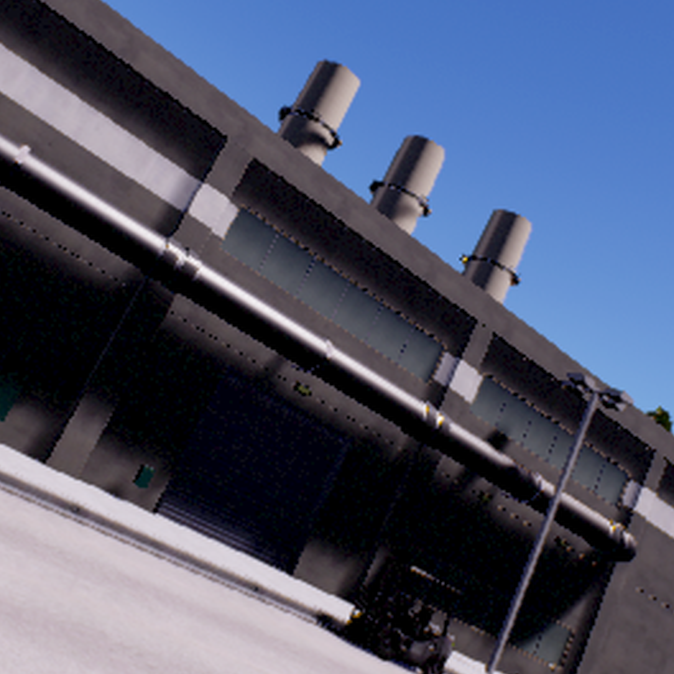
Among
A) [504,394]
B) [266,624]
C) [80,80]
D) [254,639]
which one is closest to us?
[254,639]

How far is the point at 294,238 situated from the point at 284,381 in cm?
427

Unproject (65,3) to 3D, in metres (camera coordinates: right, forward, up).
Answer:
(-6.93, 19.38, 8.49)

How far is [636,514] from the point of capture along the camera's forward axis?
112 ft

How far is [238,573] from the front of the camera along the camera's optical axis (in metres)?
20.1

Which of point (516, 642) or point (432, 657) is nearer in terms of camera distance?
point (432, 657)

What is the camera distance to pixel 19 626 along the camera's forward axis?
9.23 metres

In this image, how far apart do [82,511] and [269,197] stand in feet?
34.1

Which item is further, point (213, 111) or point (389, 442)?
point (389, 442)

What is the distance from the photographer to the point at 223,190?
887 inches

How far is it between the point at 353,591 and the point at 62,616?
57.2ft

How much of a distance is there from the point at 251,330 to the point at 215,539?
250 inches

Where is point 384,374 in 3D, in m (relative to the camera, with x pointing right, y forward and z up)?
(1.42, 26.71, -1.01)

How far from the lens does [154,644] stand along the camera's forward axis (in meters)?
11.5

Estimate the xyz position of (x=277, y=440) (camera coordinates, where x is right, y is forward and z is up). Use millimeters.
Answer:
(-1887, 25079, -2935)

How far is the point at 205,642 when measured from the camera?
43.2 ft

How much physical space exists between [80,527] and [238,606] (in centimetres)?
367

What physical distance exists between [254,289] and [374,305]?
4.46 meters

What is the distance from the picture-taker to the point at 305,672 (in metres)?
14.9

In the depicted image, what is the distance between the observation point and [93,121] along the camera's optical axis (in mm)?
20455

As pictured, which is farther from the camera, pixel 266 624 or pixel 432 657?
pixel 432 657

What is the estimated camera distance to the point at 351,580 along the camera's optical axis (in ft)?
88.1

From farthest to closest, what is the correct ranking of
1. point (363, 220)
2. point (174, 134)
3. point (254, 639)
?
point (363, 220), point (174, 134), point (254, 639)
